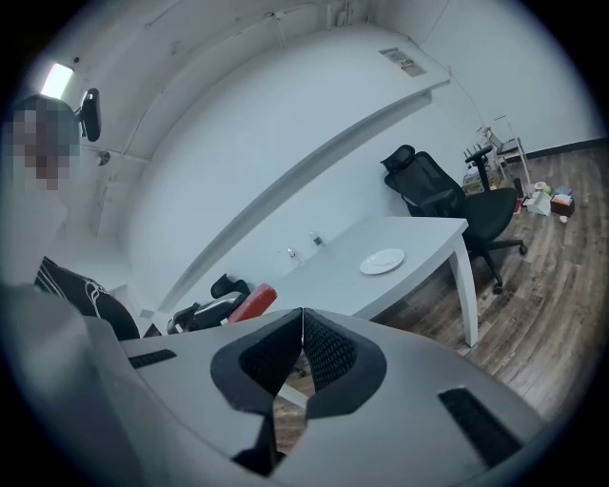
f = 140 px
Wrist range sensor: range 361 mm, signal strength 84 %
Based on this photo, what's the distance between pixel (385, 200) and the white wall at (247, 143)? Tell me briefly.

A straight line from pixel (385, 200) to the white wall at (247, 143) would be 1382 mm long.

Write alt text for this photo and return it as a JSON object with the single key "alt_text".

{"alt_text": "Fisheye view past a gripper of a white-walled room with a white table, a round white plate, a black office chair and a wood-look floor."}

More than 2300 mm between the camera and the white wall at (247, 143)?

No.

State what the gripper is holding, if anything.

Nothing; it's empty.

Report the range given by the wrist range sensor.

The wrist range sensor reads 361 mm.

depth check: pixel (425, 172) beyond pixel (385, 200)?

No.

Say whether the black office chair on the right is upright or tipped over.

The black office chair is upright.

